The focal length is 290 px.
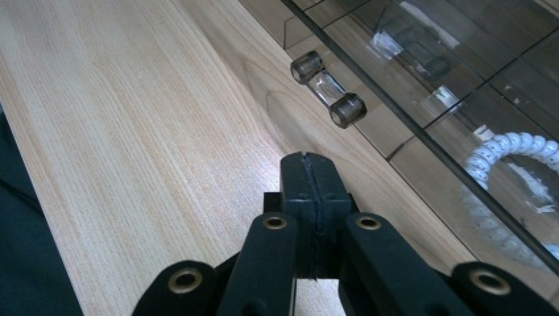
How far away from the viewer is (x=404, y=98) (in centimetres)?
17.1

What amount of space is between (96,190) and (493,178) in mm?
205

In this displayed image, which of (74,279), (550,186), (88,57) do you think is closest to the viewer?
(74,279)

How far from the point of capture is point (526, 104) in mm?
175

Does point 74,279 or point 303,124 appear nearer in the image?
point 74,279

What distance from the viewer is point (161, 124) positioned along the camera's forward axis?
0.154 meters

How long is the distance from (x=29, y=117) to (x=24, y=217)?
0.174 ft

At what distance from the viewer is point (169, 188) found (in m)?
0.140

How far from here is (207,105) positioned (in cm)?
16.1

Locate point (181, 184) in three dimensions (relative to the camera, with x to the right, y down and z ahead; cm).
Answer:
(-4.8, 1.3, 14.1)

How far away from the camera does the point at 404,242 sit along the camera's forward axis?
0.062 m

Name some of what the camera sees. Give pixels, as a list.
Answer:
- clear bar handle [327, 90]
- ring [506, 181]

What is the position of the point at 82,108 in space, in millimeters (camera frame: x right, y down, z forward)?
(-107, -27, 155)

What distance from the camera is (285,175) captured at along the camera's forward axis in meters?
0.088

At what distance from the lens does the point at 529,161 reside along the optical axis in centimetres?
14.5

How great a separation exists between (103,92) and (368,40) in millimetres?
165

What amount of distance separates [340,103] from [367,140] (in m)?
0.057

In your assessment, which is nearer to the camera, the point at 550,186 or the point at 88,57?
the point at 550,186
